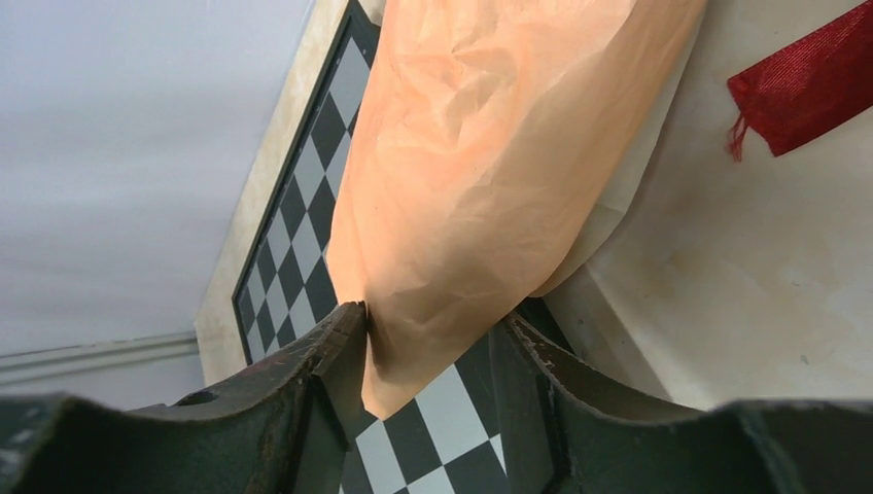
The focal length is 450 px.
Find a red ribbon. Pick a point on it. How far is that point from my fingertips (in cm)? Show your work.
Where the fingertips would meet: at (424, 311), depth ≈ 14.9 cm
Red ribbon: at (804, 90), depth ≈ 11.0 cm
Ahead = object depth - fingertip depth = 11.0 - 14.9 = -3.9 cm
Right of the fingertips ≈ 9.6 cm
Down from the fingertips ≈ -6.0 cm
Total distance = √(ahead² + right² + down²) = √((-3.9)² + 9.6² + (-6.0)²) = 12.0 cm
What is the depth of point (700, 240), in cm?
13.2
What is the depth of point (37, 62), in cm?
29.4
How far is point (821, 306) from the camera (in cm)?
11.1
